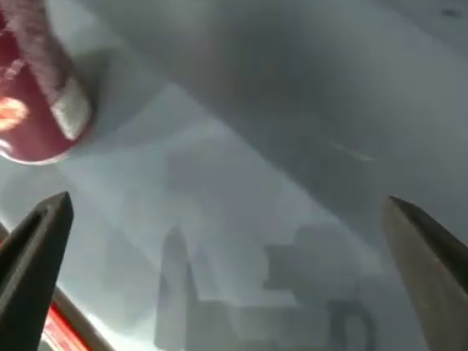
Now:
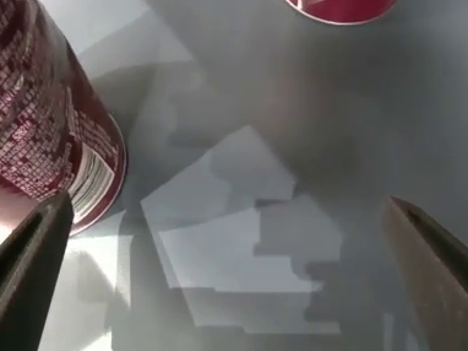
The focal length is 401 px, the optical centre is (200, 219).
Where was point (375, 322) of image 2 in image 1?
[259, 184]
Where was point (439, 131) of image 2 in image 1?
[290, 60]
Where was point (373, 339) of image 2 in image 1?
[259, 196]
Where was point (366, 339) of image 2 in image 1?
[254, 196]
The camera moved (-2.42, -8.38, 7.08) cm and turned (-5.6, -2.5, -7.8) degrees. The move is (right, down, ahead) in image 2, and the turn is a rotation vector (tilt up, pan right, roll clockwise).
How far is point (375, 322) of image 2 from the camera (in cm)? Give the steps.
Same point in image 1: (259, 184)
Lens distortion: small
Without the rotation = (259, 184) rotated by (5.6, 2.5, 7.8) degrees = (285, 153)
Parallax in y = 153 - 322 = -169 px
Pixels from centre = 153 - 219 = -66 px
Depth = (focal length × move down - pixels from centre × move ahead) / parallax = (401 × (-8.38) - (-66) × 7.08) / (-169) = (-3360.38 - (-467.28)) / (-169) = -2893.1 / (-169) = 17.1 cm
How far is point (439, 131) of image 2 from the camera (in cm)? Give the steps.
Same point in image 1: (290, 60)
Lens distortion: small
Without the rotation = (290, 60) rotated by (5.6, 2.5, 7.8) degrees = (338, 26)
Parallax in y = 26 - 131 = -105 px
Pixels from centre = 26 - 219 = -193 px
Depth = (focal length × move down - pixels from centre × move ahead) / parallax = (401 × (-8.38) - (-193) × 7.08) / (-105) = (-3360.38 - (-1366.44)) / (-105) = -1993.94 / (-105) = 19.0 cm
